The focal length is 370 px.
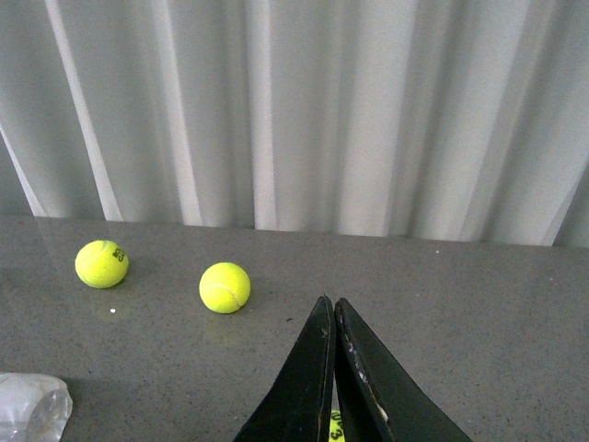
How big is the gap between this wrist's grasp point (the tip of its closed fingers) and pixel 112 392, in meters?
0.389

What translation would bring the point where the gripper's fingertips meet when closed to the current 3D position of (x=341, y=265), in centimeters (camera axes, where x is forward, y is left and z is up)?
(50.2, -6.9, -4.4)

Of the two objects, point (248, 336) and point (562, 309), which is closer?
point (248, 336)

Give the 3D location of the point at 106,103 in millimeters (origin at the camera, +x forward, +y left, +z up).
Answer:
(585, 304, 196)

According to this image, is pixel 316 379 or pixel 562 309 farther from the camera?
pixel 562 309

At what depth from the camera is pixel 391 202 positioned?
2.140 feet

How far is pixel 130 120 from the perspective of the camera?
0.616 metres

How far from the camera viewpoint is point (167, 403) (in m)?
0.381

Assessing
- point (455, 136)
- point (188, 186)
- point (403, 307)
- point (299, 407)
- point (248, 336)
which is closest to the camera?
point (299, 407)

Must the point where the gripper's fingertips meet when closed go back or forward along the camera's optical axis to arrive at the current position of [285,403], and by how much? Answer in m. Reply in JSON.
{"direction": "back", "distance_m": 0.037}

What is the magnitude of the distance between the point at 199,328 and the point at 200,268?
0.131 m

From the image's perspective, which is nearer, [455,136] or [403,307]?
[403,307]

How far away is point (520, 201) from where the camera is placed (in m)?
0.657

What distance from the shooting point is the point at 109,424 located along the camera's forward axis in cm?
36.2

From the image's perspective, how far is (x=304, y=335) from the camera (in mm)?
83

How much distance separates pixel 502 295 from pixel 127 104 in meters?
0.666

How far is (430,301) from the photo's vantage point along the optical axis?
1.746 feet

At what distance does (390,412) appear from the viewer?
61 millimetres

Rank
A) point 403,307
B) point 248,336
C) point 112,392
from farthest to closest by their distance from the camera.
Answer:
point 403,307 → point 248,336 → point 112,392

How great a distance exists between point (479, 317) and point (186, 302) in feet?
1.345

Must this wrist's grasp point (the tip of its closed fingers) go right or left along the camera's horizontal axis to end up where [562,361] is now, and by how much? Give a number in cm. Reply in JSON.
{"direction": "right", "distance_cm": 31.9}

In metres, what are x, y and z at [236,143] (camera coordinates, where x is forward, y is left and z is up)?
(0.640, 0.103, 0.144)

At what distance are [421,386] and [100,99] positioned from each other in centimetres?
61.4

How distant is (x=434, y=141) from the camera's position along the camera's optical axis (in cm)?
61.9

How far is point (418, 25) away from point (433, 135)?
0.178m

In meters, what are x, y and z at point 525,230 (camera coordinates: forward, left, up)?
(0.675, -0.429, -0.010)

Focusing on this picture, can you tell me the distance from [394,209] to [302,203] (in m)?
0.170
